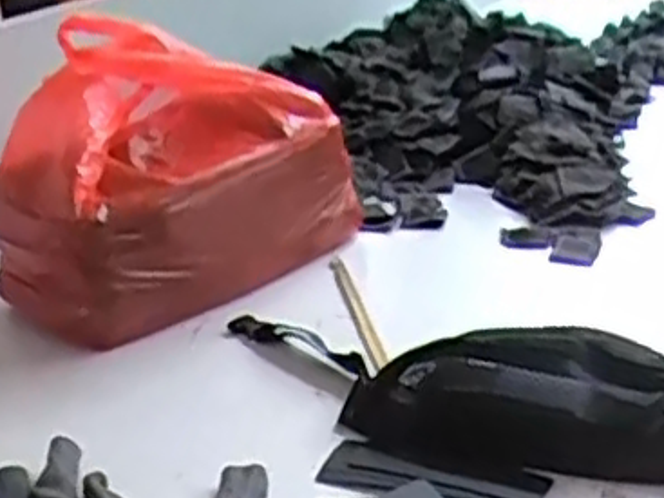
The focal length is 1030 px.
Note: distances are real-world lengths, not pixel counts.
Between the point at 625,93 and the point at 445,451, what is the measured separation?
0.81 meters

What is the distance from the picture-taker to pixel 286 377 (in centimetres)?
89.5

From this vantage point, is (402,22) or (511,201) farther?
(402,22)

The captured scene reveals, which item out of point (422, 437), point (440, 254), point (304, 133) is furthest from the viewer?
point (440, 254)

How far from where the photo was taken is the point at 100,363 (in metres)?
0.95

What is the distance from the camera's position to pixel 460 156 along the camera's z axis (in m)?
1.29

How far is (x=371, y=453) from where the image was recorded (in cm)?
78.4

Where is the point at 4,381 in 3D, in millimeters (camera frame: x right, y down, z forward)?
(-297, 120, 932)

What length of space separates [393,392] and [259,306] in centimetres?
24.3

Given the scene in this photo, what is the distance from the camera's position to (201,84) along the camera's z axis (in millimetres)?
1042

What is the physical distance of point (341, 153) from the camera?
1.07 metres

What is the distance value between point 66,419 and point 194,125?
34.2 centimetres

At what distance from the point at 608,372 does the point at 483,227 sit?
416mm

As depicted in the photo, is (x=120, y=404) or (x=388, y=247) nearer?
(x=120, y=404)

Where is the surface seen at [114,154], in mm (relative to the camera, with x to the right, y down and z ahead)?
(-208, -90, 993)

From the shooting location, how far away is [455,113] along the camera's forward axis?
4.379 feet

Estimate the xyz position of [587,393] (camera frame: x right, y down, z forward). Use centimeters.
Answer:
(19.2, 10.9, 76.7)

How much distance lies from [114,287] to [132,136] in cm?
16.5

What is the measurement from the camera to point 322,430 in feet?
2.72

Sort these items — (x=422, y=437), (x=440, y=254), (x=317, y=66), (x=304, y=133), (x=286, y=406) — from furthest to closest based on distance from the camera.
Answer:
1. (x=317, y=66)
2. (x=440, y=254)
3. (x=304, y=133)
4. (x=286, y=406)
5. (x=422, y=437)

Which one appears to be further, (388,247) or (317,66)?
(317,66)

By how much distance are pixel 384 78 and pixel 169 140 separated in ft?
1.50

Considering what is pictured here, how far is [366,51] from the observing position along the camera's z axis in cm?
146.6
